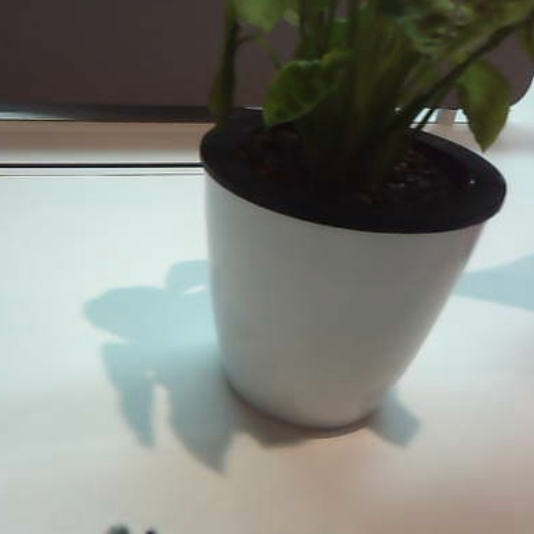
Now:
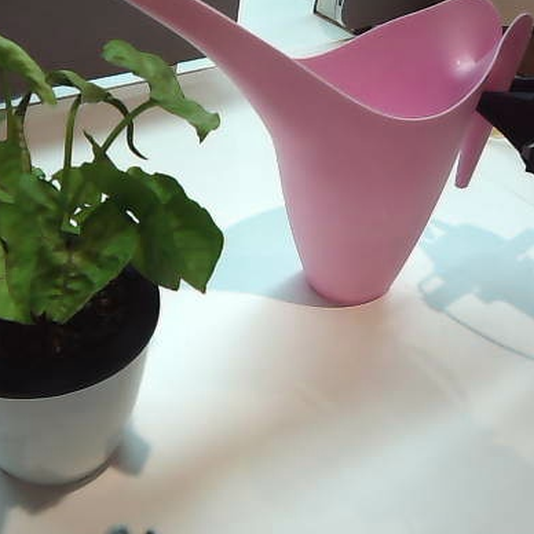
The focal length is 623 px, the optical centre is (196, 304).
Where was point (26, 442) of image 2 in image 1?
[296, 323]
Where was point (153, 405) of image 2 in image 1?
[424, 382]
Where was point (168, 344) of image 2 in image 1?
[445, 330]
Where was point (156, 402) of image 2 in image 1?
[428, 380]
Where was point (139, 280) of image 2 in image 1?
[475, 165]
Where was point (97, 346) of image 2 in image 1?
[421, 207]
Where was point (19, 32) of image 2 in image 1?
hidden
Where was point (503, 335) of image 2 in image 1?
out of view
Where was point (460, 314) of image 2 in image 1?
out of view
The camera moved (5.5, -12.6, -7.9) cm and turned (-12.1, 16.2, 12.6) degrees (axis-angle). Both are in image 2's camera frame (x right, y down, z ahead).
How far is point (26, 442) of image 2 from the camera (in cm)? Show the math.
In image 1: (296, 323)
Lens distortion: small
Without the rotation = (296, 323) rotated by (12.1, -16.2, -12.6) degrees = (107, 188)
Disparity in y = 188 - 442 = -254 px
Pixels from centre = 188 - 304 = -116 px
Depth = (focal length * move down - pixels from centre * move ahead) / disparity = (623 * (-12.6) - (-116) * (-7.9)) / (-254) = (-7849.8 - 916.4) / (-254) = -8766.2 / (-254) = 34.5 cm
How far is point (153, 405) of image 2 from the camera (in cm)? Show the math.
In image 1: (424, 382)
Lens distortion: small
Without the rotation = (424, 382) rotated by (12.1, -16.2, -12.6) degrees = (236, 219)
Disparity in y = 219 - 405 = -186 px
Pixels from centre = 219 - 304 = -85 px
Depth = (focal length * move down - pixels from centre * move ahead) / disparity = (623 * (-12.6) - (-85) * (-7.9)) / (-186) = (-7849.8 - 671.5) / (-186) = -8521.3 / (-186) = 45.8 cm
